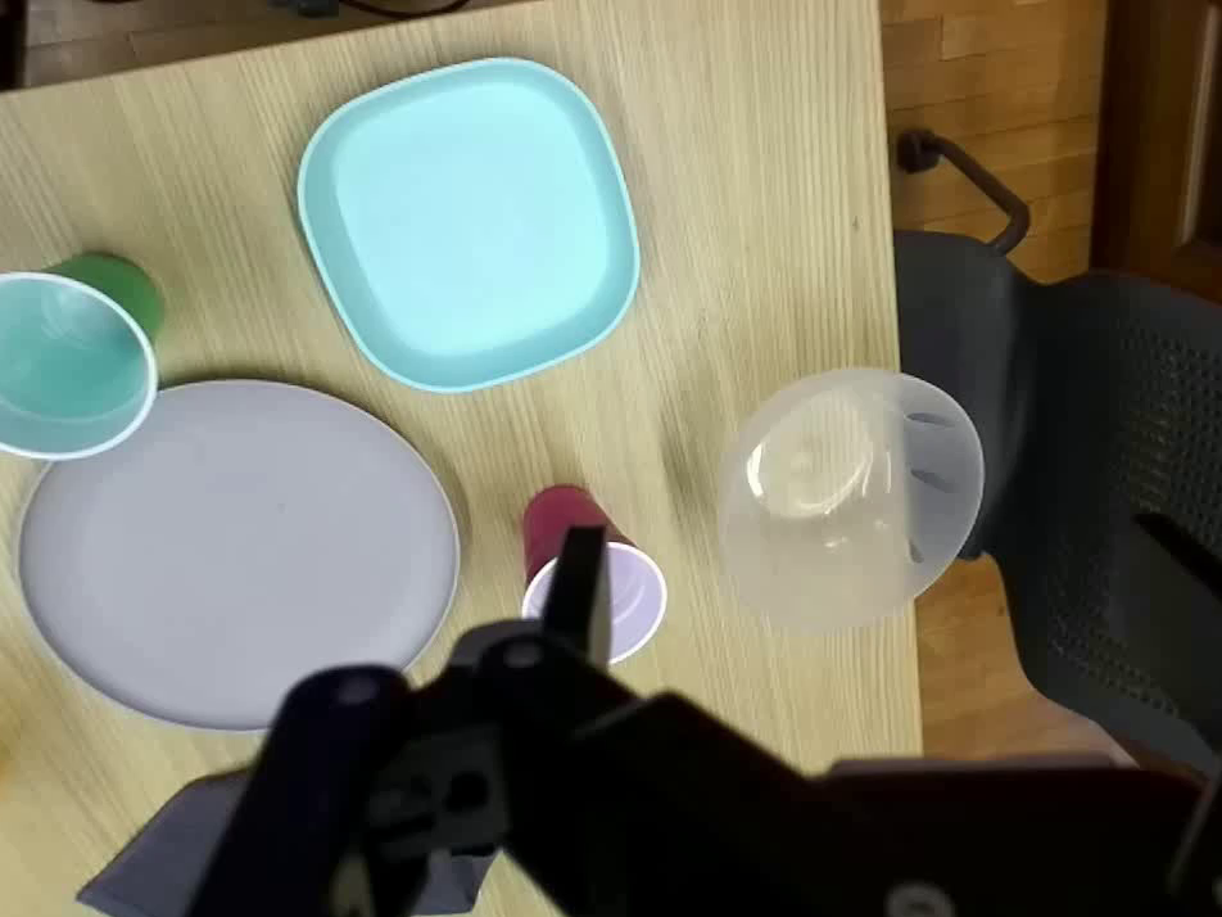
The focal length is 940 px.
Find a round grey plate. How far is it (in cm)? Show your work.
Position in the image: (241, 567)
Edges: (43, 635), (428, 465)
Apparent span = sqrt((428 - 43)^2 + (635 - 465)^2) = 421 px
True span ≈ 27.0 cm
Depth = focal length * true span / apparent span = 940 * 27.0 / 421 = 60.3 cm
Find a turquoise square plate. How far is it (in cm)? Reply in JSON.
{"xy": [473, 230], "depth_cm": 58.9}
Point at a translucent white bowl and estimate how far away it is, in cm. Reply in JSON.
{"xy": [813, 567], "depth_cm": 75.7}
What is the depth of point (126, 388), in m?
0.504
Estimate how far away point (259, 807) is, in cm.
9.1
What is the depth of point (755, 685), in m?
0.815
